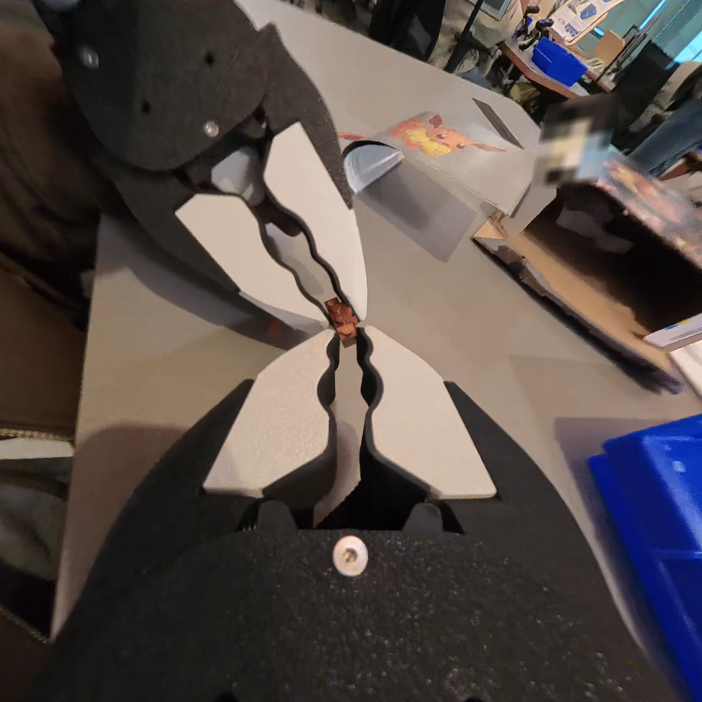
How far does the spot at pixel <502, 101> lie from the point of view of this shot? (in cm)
67 centimetres
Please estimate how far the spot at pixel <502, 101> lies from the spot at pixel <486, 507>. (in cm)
90 centimetres
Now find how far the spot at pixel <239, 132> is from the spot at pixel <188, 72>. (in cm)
2 centimetres
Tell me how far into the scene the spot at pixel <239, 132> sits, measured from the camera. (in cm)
12 centimetres
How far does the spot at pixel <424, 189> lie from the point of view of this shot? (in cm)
35 centimetres
